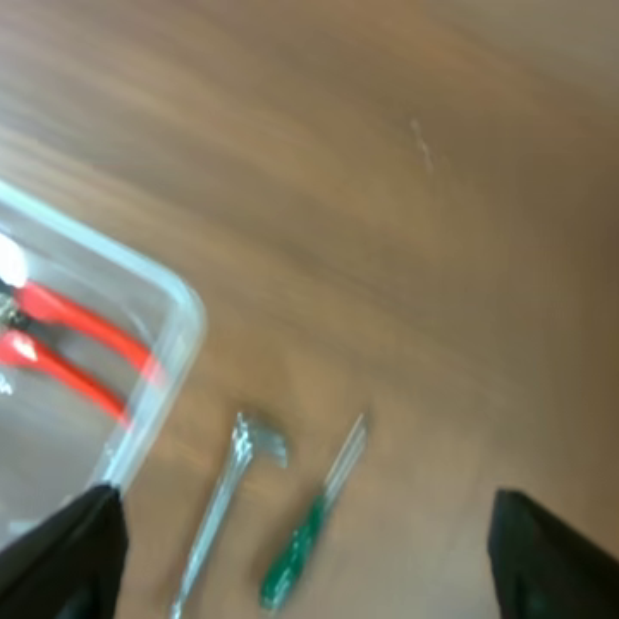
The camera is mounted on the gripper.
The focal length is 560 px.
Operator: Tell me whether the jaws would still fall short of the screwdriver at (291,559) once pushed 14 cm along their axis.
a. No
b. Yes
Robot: b
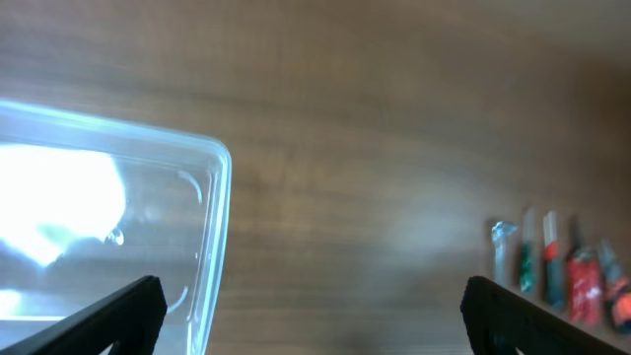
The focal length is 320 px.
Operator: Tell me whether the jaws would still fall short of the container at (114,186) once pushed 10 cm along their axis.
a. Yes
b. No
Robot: a
